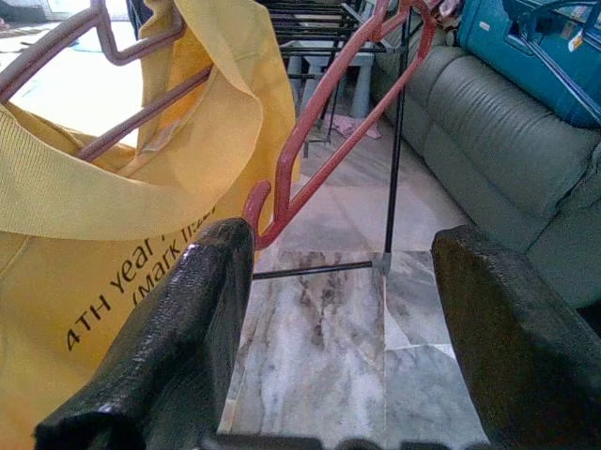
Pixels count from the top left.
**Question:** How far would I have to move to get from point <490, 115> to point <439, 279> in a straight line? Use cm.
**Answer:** 108.5 centimeters.

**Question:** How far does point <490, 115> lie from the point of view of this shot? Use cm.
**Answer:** 102.5 centimeters.

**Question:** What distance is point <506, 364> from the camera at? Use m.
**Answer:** 0.065 meters.

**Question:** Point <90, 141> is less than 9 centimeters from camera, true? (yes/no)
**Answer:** No.

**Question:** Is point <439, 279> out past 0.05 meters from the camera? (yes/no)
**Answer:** Yes.

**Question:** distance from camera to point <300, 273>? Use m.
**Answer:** 1.026 meters.

